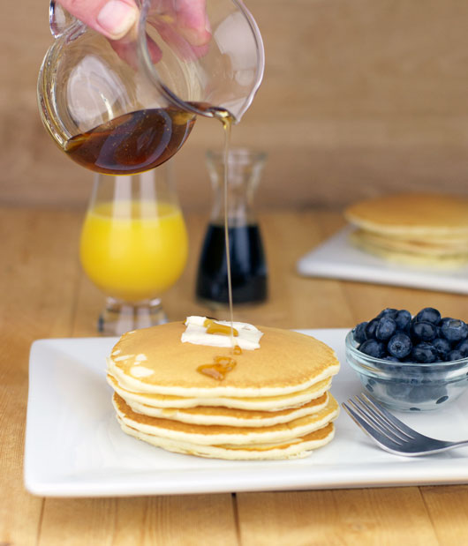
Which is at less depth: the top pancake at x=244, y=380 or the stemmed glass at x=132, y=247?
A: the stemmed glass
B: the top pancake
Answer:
B: the top pancake
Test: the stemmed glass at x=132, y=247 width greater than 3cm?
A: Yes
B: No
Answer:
A: Yes
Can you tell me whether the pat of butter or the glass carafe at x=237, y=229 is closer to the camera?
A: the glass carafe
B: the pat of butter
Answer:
B: the pat of butter
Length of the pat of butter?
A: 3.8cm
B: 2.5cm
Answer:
A: 3.8cm
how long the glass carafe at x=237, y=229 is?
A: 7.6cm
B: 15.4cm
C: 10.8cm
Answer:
C: 10.8cm
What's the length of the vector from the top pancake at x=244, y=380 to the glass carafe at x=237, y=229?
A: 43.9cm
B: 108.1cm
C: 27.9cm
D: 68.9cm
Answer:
C: 27.9cm
